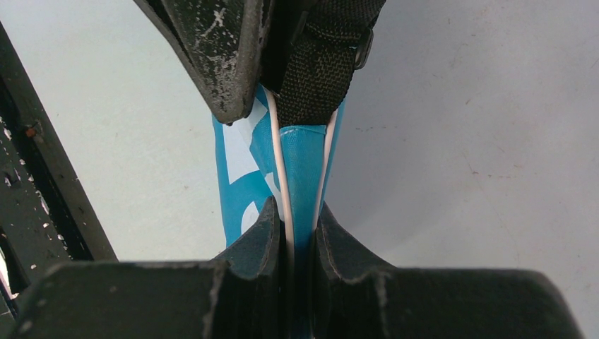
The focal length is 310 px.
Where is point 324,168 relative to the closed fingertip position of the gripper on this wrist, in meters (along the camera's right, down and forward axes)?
(0.009, -0.017, -0.047)

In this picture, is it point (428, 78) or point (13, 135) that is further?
point (428, 78)

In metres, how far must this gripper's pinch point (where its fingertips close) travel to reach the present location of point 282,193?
0.05

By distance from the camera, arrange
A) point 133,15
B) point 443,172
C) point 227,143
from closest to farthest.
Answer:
point 227,143 < point 133,15 < point 443,172

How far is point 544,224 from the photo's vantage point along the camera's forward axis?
1.241 ft

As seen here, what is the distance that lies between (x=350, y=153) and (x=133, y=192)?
23.0 cm

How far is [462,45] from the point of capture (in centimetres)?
38.1

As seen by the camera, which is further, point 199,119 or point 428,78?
point 428,78

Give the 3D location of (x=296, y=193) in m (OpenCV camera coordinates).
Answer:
(-0.002, 0.008, 0.098)

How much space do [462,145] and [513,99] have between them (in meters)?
0.10

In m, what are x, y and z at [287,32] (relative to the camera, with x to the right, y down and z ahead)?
(-0.005, -0.043, 0.096)

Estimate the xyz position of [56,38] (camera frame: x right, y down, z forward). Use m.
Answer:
(-0.248, -0.132, 0.303)

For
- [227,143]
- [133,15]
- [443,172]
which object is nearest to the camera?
[227,143]

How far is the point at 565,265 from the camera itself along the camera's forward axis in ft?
1.24

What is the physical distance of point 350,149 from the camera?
1.128ft

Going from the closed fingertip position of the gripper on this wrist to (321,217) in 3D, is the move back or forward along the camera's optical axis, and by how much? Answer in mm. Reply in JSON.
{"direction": "back", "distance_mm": 35}

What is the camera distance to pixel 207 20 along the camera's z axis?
0.264 ft

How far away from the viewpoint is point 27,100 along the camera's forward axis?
11.75 inches

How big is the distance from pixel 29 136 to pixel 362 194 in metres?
0.35

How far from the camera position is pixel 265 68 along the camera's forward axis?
0.10 m

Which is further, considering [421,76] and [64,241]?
[421,76]

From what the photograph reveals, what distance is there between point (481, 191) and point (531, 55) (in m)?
0.20

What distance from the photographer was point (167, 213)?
1.005 feet

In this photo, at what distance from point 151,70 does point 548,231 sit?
1.655 feet

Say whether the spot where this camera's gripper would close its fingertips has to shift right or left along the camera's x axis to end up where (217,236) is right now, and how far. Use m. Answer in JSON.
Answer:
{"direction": "left", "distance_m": 0.085}

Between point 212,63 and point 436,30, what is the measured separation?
376mm

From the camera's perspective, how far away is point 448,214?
357mm
